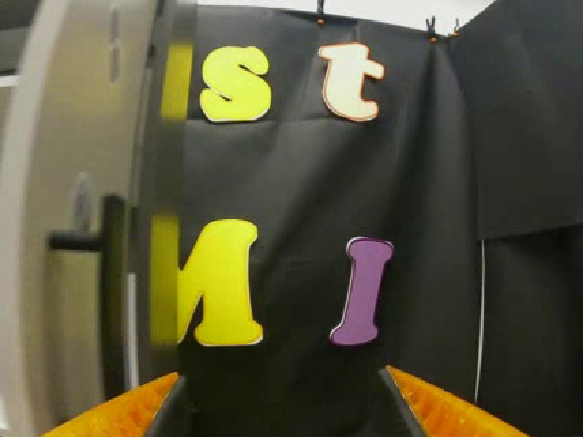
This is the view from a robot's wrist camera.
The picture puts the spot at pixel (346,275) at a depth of 0.890 metres.
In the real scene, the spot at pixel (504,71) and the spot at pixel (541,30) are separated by 0.176 metres, point to point.
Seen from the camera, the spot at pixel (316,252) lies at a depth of 0.880 metres.
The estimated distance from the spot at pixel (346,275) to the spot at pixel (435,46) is 0.766 metres.
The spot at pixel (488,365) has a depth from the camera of 0.870 metres.
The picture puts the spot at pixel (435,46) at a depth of 1.019 metres.
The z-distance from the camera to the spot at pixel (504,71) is 0.852 metres.
